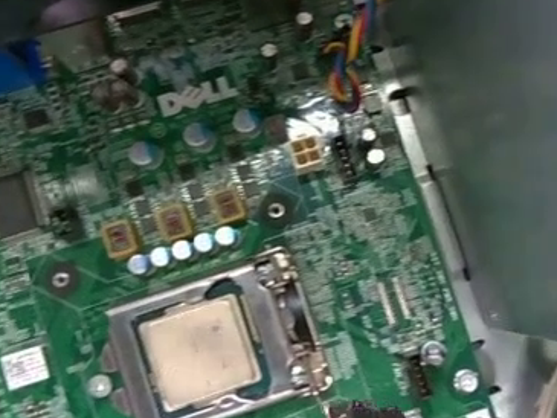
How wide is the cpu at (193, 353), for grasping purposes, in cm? 3.4 centimeters.
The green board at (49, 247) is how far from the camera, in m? 0.201 meters.
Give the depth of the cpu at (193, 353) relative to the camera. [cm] 19.7 centimeters.
